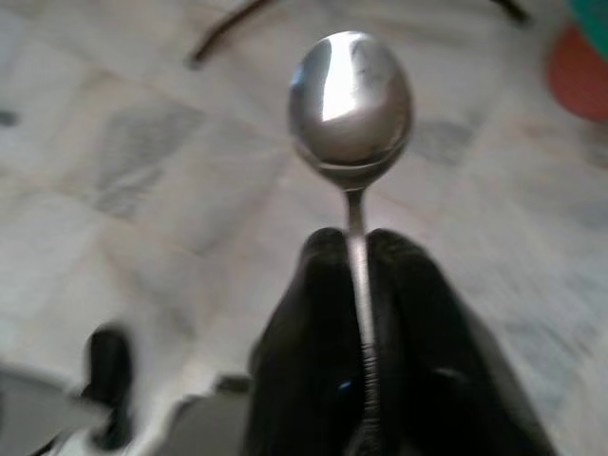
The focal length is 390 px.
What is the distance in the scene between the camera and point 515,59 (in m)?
0.815

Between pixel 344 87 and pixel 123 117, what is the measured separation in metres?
0.788

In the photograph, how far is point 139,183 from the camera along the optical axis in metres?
0.714

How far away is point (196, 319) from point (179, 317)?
0.030 m

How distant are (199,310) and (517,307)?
536mm

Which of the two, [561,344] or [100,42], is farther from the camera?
[100,42]

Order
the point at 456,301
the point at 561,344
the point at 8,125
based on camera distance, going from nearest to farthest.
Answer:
the point at 456,301
the point at 561,344
the point at 8,125

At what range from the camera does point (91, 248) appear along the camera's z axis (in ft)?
2.234

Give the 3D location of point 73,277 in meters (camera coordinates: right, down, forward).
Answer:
(-0.408, 0.101, 0.672)

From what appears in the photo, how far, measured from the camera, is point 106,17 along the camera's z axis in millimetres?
829

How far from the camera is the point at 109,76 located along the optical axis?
0.802 metres

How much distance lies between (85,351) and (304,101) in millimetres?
700

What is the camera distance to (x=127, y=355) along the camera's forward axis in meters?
0.576

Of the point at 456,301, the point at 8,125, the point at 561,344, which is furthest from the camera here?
the point at 8,125

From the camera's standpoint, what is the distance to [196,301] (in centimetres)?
64.7

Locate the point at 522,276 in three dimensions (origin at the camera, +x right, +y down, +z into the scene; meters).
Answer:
(0.376, 0.095, 0.637)

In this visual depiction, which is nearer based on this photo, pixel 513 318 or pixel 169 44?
pixel 513 318

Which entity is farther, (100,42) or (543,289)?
(100,42)

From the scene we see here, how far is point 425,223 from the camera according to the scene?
25.66 inches

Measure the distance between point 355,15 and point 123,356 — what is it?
80.5 cm

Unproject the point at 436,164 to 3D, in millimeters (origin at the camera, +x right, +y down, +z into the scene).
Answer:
(247, -104, 689)

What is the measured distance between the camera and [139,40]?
812mm

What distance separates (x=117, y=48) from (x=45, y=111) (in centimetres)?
20.3
